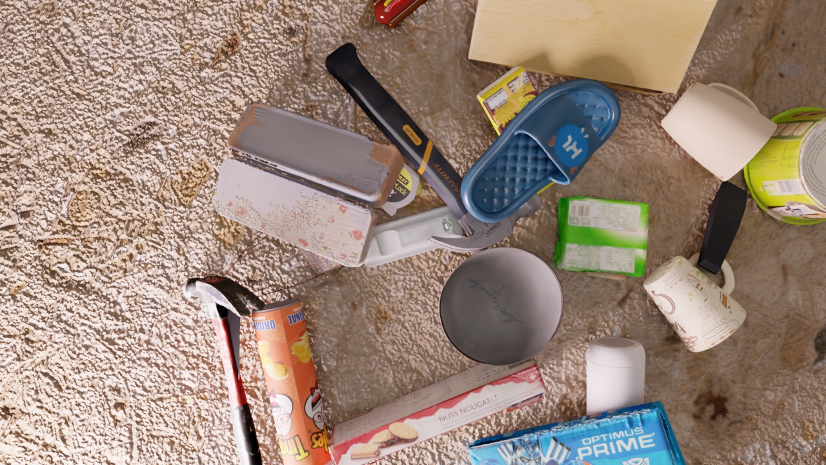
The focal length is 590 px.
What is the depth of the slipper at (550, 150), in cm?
67.6
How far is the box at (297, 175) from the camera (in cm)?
70.6
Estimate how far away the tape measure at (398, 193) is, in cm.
75.3
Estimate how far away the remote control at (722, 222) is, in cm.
73.1
